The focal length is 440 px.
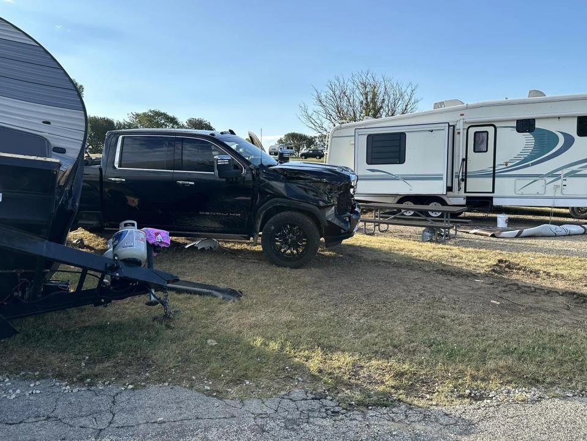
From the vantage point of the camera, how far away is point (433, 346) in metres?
3.74

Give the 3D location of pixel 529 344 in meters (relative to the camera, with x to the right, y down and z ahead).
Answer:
(2.02, 1.06, 3.77)

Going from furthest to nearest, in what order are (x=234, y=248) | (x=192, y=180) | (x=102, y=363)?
(x=234, y=248)
(x=192, y=180)
(x=102, y=363)

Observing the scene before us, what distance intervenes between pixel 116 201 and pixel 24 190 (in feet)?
11.4

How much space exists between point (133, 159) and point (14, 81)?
9.74 ft

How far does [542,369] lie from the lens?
337cm

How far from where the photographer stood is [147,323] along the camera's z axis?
414 centimetres

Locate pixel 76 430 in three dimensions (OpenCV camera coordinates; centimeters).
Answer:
(-130, 126, 264)

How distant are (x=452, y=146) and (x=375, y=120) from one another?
7.27ft

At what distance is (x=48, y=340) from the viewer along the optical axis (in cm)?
377

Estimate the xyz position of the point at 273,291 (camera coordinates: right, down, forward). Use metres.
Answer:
(-0.23, 0.84, 5.18)

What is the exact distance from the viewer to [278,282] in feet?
18.2

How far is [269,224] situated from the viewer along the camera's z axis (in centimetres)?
621

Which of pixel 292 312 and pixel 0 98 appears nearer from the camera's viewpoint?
pixel 0 98

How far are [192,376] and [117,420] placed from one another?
2.07 ft

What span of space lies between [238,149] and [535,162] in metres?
8.06

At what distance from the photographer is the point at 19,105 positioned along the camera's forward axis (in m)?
3.64

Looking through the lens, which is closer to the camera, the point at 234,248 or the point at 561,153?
the point at 234,248

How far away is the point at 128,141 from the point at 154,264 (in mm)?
1900

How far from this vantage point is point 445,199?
11602 mm

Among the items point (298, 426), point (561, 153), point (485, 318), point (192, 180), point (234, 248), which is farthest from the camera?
point (561, 153)

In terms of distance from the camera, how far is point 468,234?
9.83 m
